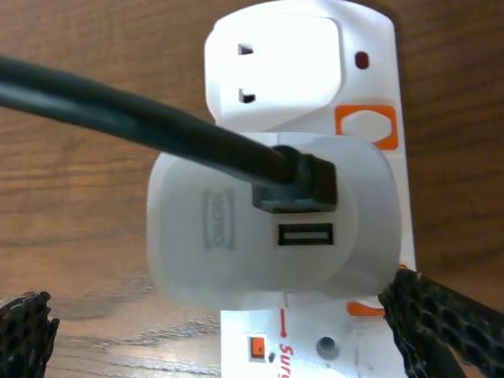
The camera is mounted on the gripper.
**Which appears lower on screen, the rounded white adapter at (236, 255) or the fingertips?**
The fingertips.

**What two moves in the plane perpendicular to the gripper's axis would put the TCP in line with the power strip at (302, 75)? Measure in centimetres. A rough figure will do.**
3 cm to the right and 6 cm up.

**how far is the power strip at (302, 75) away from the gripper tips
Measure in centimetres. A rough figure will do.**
8 cm.

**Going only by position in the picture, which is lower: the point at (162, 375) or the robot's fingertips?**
The point at (162, 375).

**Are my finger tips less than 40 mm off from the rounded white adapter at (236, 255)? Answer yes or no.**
Yes.

